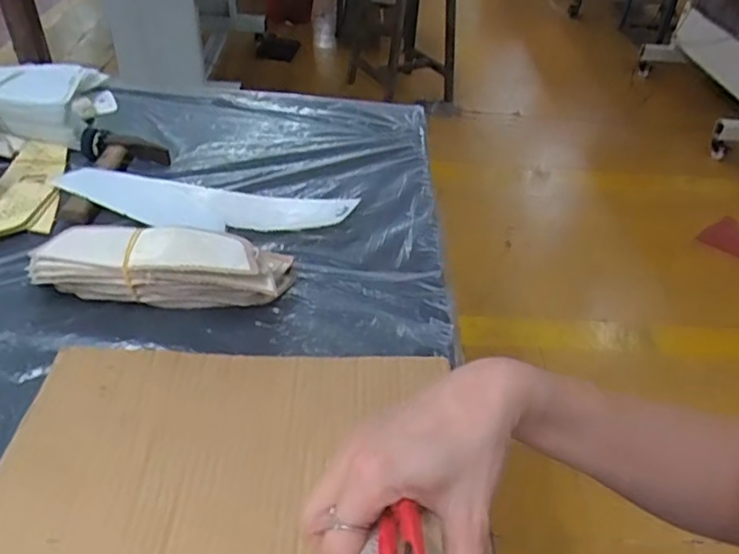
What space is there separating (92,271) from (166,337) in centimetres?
7.5

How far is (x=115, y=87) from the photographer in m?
0.749

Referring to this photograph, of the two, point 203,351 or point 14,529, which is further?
point 203,351

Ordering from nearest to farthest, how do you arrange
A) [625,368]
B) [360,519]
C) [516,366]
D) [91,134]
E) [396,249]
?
[360,519]
[516,366]
[396,249]
[91,134]
[625,368]

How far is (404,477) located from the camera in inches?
10.79

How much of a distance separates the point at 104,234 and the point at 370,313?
0.727ft

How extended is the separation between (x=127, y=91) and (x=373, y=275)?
451 mm

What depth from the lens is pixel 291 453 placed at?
38.8 cm

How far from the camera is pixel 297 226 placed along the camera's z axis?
1.841 feet

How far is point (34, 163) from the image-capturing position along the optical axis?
0.598 meters

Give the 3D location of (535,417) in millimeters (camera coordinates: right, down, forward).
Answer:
(88, 75, 315)

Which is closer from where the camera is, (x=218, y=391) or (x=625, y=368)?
(x=218, y=391)

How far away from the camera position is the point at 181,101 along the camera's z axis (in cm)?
74.4

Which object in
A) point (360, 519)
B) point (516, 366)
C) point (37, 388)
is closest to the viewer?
point (360, 519)

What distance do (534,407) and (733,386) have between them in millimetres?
1538

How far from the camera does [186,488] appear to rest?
36.4 cm

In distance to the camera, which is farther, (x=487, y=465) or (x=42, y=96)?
(x=42, y=96)

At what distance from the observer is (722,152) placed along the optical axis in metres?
2.201

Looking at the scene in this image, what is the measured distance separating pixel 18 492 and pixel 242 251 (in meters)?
0.211

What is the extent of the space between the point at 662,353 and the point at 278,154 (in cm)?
127.1

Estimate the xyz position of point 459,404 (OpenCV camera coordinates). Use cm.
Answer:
(4.5, 6.3, 29.3)

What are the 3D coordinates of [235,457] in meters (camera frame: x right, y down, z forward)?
(-0.087, 0.116, 0.383)

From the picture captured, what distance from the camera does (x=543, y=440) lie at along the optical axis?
0.330 meters
